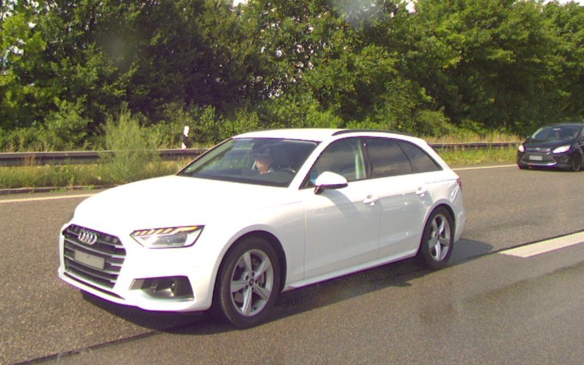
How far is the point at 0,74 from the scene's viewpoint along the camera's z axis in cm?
1507

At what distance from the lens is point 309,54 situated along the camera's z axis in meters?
28.8

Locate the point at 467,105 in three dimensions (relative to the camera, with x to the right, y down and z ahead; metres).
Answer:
(9.07, -4.02, 33.38)

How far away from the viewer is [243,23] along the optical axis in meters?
24.9

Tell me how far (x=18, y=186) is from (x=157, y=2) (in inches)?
333

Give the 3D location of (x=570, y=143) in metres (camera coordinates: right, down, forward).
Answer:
(8.90, -1.31, 21.35)

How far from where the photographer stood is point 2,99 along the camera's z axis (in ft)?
52.5

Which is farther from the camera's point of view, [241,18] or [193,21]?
[241,18]

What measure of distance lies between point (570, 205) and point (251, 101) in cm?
1344

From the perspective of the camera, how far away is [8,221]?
796 centimetres

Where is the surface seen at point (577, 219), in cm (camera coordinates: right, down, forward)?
(435, 51, 1034)

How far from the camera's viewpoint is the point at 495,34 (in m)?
31.0

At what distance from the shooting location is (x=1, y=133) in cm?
1474

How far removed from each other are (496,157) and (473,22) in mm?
9053

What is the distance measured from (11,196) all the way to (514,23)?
27603mm

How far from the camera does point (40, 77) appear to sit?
650 inches

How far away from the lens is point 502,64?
3772 centimetres

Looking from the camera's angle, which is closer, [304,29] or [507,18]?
[304,29]

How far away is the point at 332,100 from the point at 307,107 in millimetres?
1240

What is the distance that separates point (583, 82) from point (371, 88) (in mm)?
22479

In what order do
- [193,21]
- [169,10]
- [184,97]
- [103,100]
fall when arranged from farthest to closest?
1. [193,21]
2. [184,97]
3. [169,10]
4. [103,100]

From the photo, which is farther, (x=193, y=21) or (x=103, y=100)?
(x=193, y=21)

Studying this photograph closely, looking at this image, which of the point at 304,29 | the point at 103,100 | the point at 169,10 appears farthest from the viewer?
the point at 304,29
